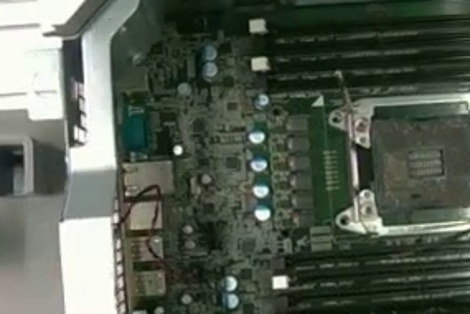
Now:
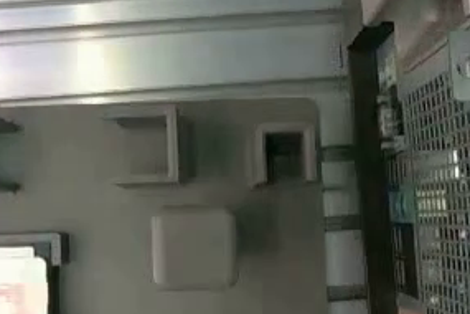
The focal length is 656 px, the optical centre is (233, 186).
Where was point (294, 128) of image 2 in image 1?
[14, 140]
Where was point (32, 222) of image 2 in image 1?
out of view
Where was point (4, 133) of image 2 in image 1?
out of view
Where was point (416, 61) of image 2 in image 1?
hidden
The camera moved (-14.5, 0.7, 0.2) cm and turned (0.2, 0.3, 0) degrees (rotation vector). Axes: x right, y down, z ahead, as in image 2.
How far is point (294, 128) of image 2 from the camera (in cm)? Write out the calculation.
Match in image 1: (14, 140)
Lens distortion: small
With the camera's turn undone = (14, 140) rotated by (-0.2, -0.3, 0) degrees = (10, 142)
Shift in x = 10 − 294 = -284 px
Pixels from centre = 10 − 233 = -223 px
Depth = (focal length × move right − pixels from centre × move ahead) ÷ shift = (656 × (-14.5) − (-223) × 0.2) ÷ (-284) = (-9512 − (-44.6)) ÷ (-284) = -9467.4 ÷ (-284) = 33.3 cm
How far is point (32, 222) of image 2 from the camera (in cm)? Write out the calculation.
Match in image 1: out of view, so can't triangulate
Depth ≈ 35.9 cm
